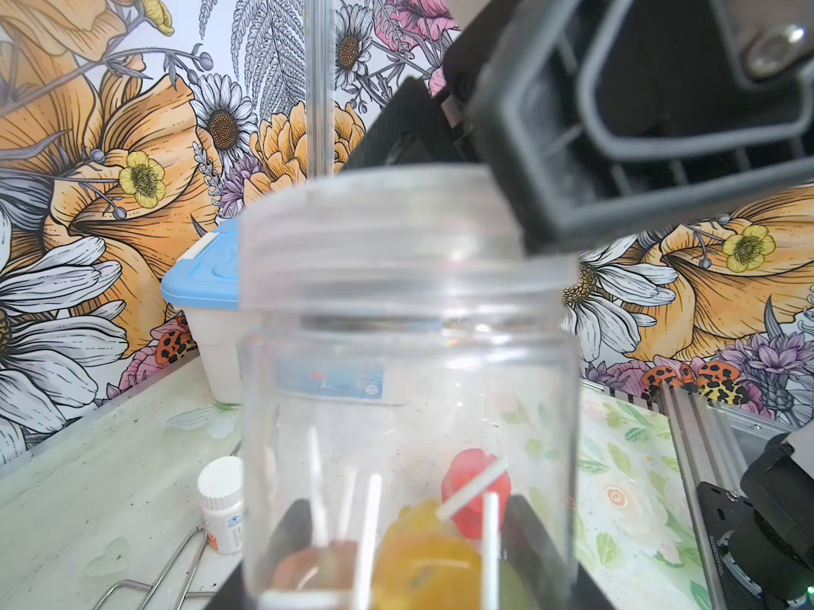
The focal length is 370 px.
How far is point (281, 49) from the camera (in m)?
0.626
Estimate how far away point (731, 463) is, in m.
0.520
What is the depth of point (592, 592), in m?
0.063
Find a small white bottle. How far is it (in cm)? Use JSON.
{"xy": [220, 481], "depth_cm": 33.2}
